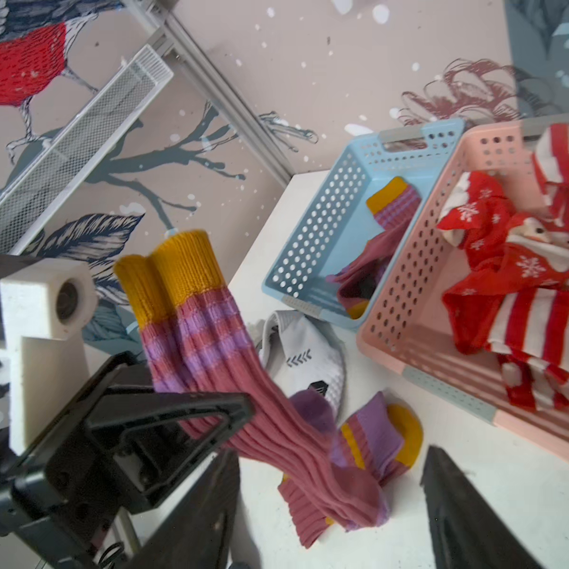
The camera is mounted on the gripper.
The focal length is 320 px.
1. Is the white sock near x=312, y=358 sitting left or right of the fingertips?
left
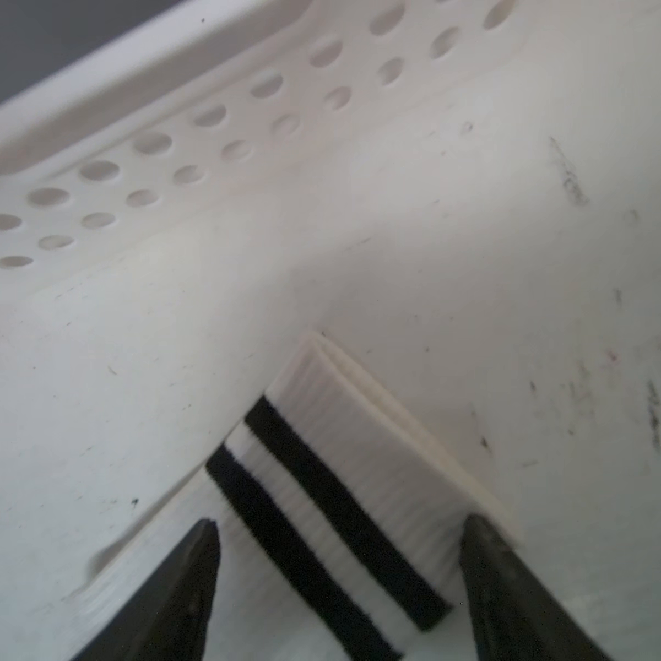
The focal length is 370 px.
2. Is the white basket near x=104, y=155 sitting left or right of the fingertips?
left
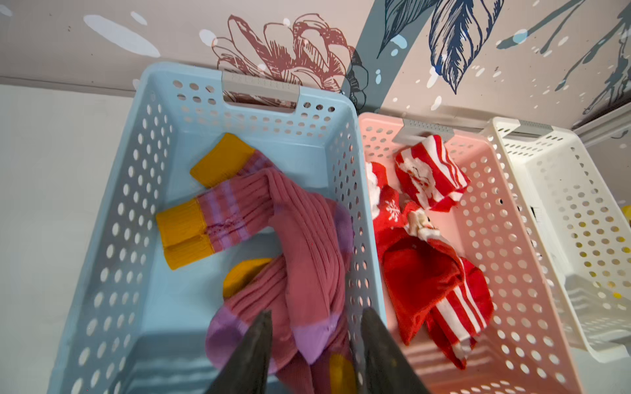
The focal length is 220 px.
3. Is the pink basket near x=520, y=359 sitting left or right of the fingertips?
right
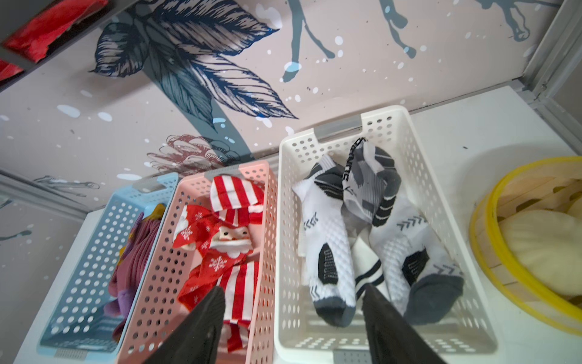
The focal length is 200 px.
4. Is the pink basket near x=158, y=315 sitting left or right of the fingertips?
left
